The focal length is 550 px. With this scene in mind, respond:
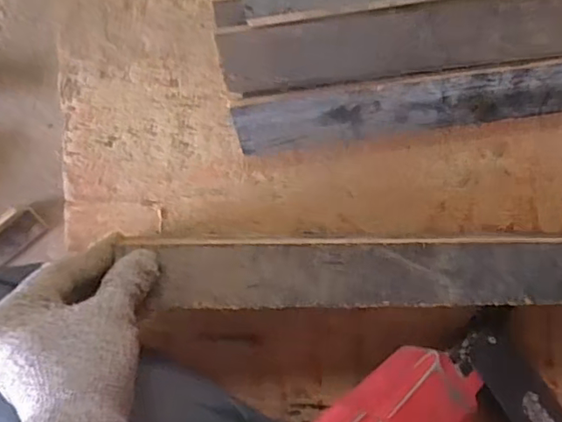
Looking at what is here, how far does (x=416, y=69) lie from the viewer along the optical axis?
40.1cm

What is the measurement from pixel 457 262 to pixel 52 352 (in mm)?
263

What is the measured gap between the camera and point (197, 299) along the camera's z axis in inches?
16.72

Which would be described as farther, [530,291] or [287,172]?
[287,172]

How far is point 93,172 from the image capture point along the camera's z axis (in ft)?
1.62

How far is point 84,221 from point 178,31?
0.18 metres

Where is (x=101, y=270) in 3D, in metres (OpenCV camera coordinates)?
(-0.121, 0.040, 0.421)

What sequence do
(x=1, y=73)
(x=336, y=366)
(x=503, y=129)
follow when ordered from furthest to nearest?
(x=1, y=73), (x=336, y=366), (x=503, y=129)

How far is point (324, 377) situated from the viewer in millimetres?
480

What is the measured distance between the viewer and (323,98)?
16.69 inches

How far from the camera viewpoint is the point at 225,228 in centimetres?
47.8

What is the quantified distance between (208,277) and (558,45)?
31.2 cm

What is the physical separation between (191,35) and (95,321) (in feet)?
0.78

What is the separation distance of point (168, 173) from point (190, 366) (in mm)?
158

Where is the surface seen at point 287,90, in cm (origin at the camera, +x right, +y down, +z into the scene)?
(0.7, -9.2, 42.4)

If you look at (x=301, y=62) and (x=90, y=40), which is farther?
(x=90, y=40)

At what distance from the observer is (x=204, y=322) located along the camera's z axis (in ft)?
1.56

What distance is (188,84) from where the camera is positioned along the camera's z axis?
47.4cm

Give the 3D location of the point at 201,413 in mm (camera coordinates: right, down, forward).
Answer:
(-55, 150, 440)

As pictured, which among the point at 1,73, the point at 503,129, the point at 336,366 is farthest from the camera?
the point at 1,73

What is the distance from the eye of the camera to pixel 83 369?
34.7 centimetres

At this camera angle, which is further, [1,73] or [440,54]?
[1,73]

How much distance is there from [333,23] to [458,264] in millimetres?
196
